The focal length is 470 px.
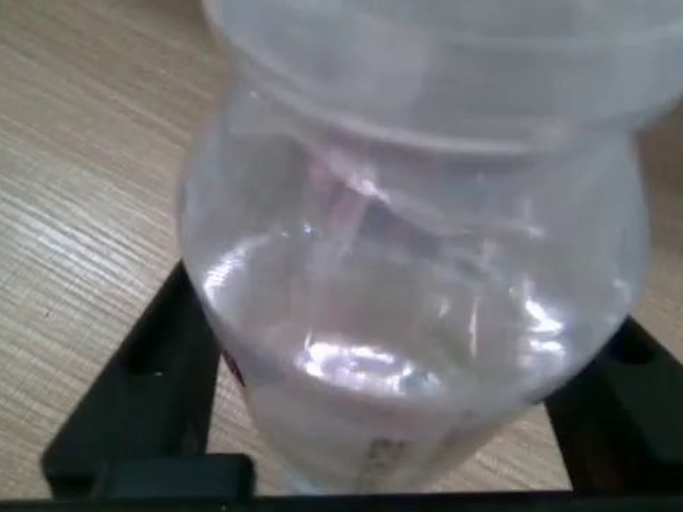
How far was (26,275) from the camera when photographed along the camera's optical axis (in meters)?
0.20

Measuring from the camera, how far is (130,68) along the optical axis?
246 millimetres

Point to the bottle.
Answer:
(413,285)

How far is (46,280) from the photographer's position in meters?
0.20

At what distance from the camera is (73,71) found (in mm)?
238

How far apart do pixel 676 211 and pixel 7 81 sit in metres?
0.39

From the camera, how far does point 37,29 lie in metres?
0.24

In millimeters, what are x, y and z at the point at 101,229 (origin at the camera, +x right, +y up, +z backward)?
(-110, 12, -210)

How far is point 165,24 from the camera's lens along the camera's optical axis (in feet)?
0.85

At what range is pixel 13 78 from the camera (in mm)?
231

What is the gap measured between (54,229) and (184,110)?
0.09 meters

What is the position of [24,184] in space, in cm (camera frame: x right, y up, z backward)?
(-14.8, 3.4, -21.1)

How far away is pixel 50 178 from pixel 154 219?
53 mm

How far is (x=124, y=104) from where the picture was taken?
9.33 inches

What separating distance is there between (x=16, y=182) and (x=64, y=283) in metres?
0.06
